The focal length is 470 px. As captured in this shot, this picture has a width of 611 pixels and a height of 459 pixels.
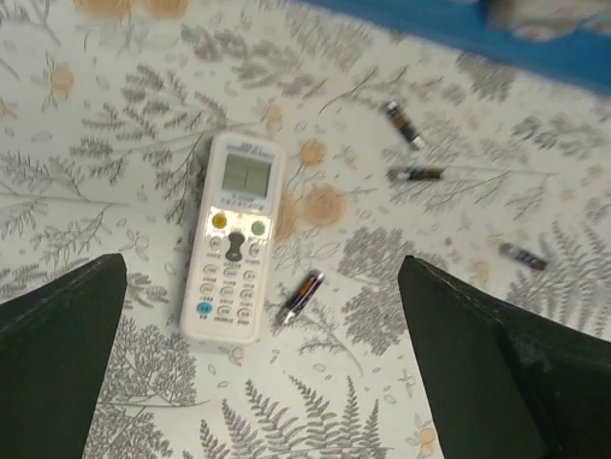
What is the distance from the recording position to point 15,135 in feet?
0.874

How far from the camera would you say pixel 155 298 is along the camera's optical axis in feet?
0.954

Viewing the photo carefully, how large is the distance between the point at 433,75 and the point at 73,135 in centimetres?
27.1

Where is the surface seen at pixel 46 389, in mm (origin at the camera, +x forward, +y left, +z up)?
(96, 55, -34)

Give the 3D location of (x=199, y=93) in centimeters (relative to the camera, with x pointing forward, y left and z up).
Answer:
(30.8, 7.1, 9.1)

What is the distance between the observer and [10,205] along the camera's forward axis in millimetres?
264

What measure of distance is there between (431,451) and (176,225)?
244 millimetres

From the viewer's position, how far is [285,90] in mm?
330

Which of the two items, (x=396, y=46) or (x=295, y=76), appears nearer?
(x=295, y=76)

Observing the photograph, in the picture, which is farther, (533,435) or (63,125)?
(63,125)

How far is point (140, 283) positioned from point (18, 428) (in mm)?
208

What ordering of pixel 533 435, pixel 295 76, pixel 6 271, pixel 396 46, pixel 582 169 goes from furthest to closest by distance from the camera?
pixel 582 169, pixel 396 46, pixel 295 76, pixel 6 271, pixel 533 435

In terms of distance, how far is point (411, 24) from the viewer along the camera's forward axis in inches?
14.24

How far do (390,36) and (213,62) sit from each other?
0.142 meters

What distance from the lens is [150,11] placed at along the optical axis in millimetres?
300

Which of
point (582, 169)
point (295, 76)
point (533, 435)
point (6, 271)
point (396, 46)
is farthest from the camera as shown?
point (582, 169)

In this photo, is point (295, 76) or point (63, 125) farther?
point (295, 76)

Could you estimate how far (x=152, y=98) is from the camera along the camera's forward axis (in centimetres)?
29.7

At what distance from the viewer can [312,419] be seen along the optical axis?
32.3cm

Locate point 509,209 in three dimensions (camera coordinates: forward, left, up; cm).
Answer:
(39.4, -16.4, 1.7)

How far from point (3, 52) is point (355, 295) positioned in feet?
0.909

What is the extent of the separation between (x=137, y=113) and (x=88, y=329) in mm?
208

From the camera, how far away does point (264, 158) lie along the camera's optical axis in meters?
0.299
